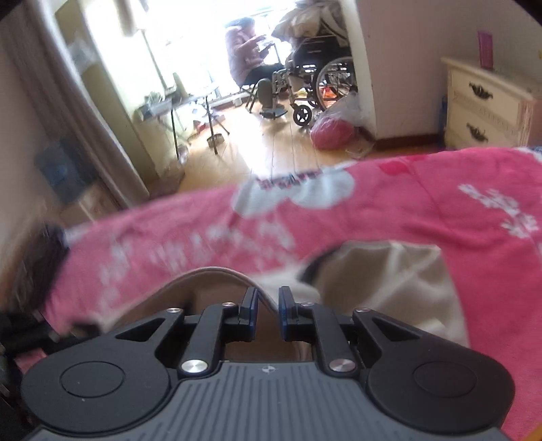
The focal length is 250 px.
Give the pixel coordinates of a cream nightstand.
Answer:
(488,105)

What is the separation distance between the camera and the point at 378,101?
1085 mm

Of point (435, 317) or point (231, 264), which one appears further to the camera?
point (231, 264)

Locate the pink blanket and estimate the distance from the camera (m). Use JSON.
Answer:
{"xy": [440, 210], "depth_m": 0.271}

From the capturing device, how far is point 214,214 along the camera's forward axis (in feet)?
1.25

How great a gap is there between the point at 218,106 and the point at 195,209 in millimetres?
2750

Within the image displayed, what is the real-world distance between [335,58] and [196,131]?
1.60 meters

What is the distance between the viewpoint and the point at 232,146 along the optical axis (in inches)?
73.32

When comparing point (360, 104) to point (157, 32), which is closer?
point (360, 104)

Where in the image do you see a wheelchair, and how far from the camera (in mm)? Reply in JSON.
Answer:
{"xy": [322, 84], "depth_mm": 1444}

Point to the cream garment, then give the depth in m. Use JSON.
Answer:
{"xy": [389, 277], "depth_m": 0.214}

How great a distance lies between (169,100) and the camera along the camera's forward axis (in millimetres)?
1505

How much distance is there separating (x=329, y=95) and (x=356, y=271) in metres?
1.71

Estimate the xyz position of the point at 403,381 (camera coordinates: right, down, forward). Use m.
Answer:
(0.033, 0.036, 0.047)

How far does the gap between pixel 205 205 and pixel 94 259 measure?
252 millimetres

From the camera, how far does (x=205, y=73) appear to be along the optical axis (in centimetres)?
228.7

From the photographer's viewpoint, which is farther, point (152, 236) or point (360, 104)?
point (360, 104)

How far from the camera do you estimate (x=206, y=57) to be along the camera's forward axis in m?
2.17

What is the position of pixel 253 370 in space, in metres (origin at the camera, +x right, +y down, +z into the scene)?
(-0.004, 0.033, 0.056)

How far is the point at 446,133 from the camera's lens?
973mm

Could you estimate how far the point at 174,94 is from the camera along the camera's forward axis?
4.972ft

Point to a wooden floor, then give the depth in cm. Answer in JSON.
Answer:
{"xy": [271, 149], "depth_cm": 164.4}

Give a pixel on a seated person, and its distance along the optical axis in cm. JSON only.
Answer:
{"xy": [247, 54], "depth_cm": 197.7}
